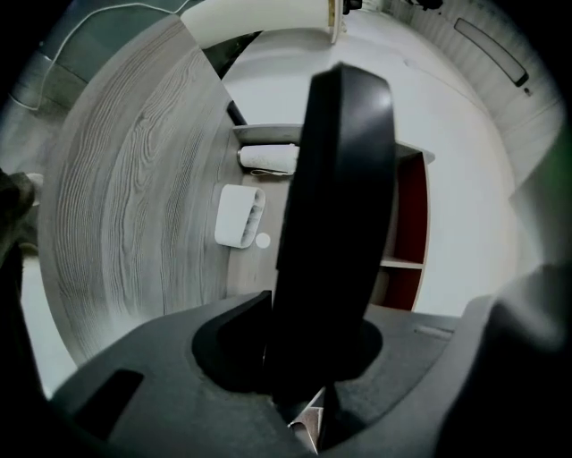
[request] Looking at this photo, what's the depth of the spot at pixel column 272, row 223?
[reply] About 42.6 cm.
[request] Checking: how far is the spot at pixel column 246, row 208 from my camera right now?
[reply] About 33.7 cm.
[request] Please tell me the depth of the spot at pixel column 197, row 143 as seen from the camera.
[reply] About 22.7 cm.
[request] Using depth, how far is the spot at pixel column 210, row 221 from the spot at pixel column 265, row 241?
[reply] About 17.7 cm.
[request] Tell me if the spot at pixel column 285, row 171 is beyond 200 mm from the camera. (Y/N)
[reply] Y.
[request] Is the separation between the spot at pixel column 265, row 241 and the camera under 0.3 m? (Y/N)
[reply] N.
